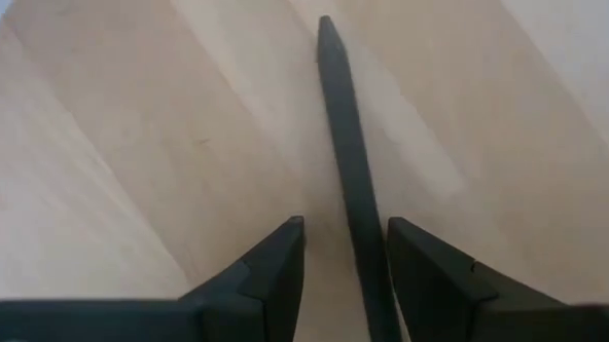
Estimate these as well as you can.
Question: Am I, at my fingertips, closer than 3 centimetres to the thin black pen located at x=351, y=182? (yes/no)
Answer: yes

